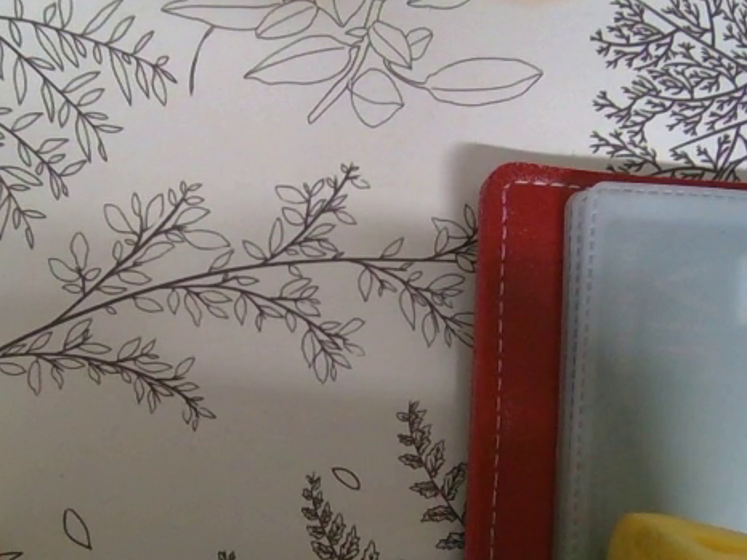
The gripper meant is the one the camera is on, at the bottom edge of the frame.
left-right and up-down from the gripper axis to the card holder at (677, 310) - right by 5.9 cm, up by 3.1 cm
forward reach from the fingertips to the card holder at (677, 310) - 1.8 cm
